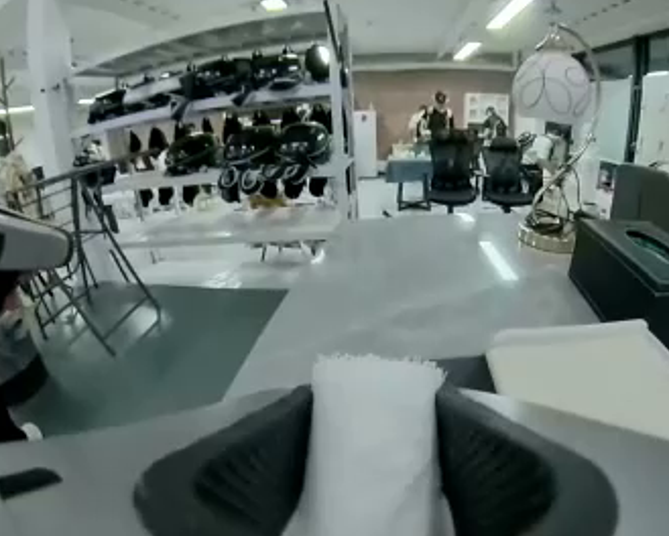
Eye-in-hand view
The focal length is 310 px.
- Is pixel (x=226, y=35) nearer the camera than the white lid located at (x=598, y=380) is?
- No.
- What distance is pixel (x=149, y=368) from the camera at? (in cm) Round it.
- The camera sees pixel (x=149, y=368) at a depth of 136 cm.
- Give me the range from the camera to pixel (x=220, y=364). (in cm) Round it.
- Measured from the camera, pixel (x=220, y=364) is 137 cm away.
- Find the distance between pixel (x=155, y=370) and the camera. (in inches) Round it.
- In this image, the depth of pixel (x=155, y=370) is roughly 53 in.
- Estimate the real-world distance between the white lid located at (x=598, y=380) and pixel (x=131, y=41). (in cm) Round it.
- Measured in 3D, the distance from the white lid located at (x=598, y=380) to pixel (x=131, y=41) is 545 cm.
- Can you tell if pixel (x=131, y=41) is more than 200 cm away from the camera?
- Yes.
